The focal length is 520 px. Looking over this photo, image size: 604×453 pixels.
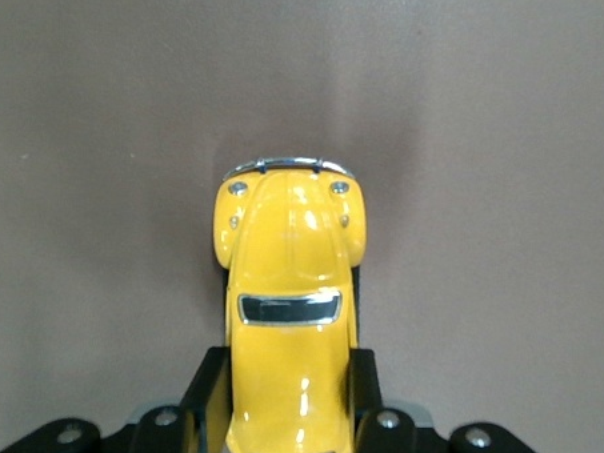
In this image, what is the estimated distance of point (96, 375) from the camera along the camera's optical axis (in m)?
0.188

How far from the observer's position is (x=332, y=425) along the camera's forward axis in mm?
156

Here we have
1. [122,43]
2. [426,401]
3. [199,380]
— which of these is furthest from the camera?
[426,401]

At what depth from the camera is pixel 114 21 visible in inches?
6.38

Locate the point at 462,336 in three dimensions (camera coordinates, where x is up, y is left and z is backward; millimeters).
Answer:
(-40, -59, -189)

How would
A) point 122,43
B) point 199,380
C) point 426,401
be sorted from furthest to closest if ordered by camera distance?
point 426,401, point 122,43, point 199,380

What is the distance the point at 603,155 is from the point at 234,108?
0.130m

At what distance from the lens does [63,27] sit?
0.531ft

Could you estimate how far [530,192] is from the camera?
7.00 inches

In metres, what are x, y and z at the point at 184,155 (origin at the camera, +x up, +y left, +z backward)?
(0.024, 0.039, -0.172)

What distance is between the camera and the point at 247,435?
0.511 ft

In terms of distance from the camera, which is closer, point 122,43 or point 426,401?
point 122,43

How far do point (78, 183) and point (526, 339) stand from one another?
168 mm

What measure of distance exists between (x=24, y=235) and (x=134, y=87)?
62 millimetres

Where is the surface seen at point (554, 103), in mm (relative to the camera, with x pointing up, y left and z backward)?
(43, -87, -171)

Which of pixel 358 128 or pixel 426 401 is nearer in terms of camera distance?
pixel 358 128

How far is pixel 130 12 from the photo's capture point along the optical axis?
0.161 m

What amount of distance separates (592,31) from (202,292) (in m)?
0.161

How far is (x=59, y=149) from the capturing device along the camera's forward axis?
170mm

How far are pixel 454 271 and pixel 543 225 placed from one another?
1.42 inches

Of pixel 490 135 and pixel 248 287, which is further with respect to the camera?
pixel 490 135

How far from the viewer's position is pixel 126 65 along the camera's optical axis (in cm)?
16.5

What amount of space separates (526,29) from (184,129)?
0.119 m
